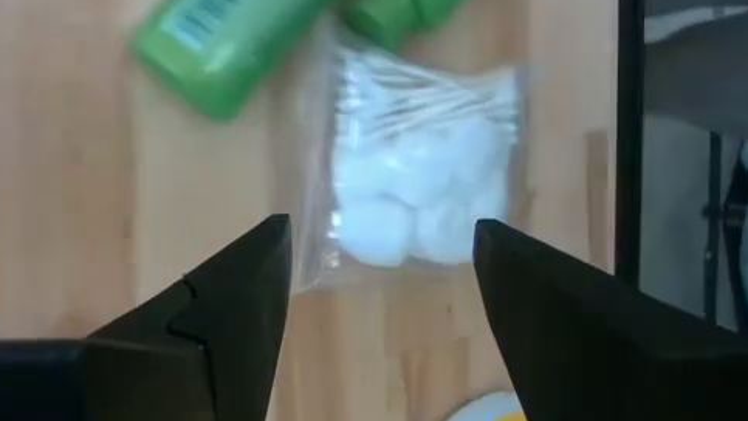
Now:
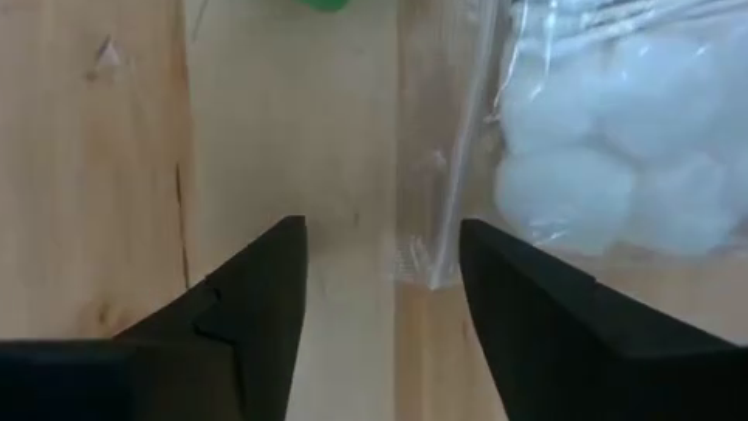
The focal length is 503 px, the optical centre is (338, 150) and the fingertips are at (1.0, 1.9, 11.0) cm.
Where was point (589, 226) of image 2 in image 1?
[389, 248]
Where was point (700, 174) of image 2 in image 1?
[451, 213]
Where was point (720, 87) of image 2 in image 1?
[457, 160]
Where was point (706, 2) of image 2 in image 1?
[446, 112]
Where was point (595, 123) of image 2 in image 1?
[387, 184]
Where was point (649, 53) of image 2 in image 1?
[415, 142]
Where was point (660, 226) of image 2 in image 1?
[432, 246]
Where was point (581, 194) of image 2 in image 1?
[382, 228]
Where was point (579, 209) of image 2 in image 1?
[382, 237]
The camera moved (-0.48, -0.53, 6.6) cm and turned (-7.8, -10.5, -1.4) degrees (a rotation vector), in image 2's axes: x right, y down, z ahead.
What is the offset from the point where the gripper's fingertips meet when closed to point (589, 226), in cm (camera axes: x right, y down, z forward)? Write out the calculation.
Same point in image 1: (389, 248)
Lens distortion: small
Corrected for the turn = (389, 248) rotated by (7.8, 10.5, 1.4) degrees = (482, 183)
Parallax in x = 482 - 589 = -107 px
Pixels from centre = 482 - 338 = 144 px
Depth = (focal length × move right - pixels from centre × move ahead) / parallax = (503 × (-0.48) - 144 × 6.6) / (-107) = (-241.44 - 950.4) / (-107) = -1191.84 / (-107) = 11.1 cm
Right of the camera = (x - centre x) × depth / focal length = (589 - 338) × 11.1 / 503 = 5.5 cm
Down from the camera = (y - centre y) × depth / focal length = (226 - 150) × 11.1 / 503 = 1.7 cm
From the fingertips = (right, down, depth) - fingertips = (5.5, 1.7, 11.1) - (1.0, 1.9, 11.0) = (4.5, -0.2, 0.1) cm
Would the fingertips close on that exact spot? maybe
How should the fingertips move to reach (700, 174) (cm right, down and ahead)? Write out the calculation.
Same point in image 1: (451, 213)
Lens distortion: small
Corrected for the turn = (451, 213) rotated by (7.8, 10.5, 1.4) degrees = (551, 150)
Parallax in x = 551 - 700 = -149 px
Pixels from centre = 551 - 338 = 213 px
Depth = (focal length × move right - pixels from centre × move ahead) / parallax = (503 × (-0.48) - 213 × 6.6) / (-149) = (-241.44 - 1405.8) / (-149) = -1647.24 / (-149) = 11.1 cm
Right of the camera = (x - centre x) × depth / focal length = (700 - 338) × 11.1 / 503 = 8.0 cm
Down from the camera = (y - centre y) × depth / focal length = (174 - 150) × 11.1 / 503 = 0.5 cm
From the fingertips = (right, down, depth) - fingertips = (8.0, 0.5, 11.1) - (1.0, 1.9, 11.0) = (7.0, -1.4, 0.1) cm
Would the fingertips close on that exact spot? no
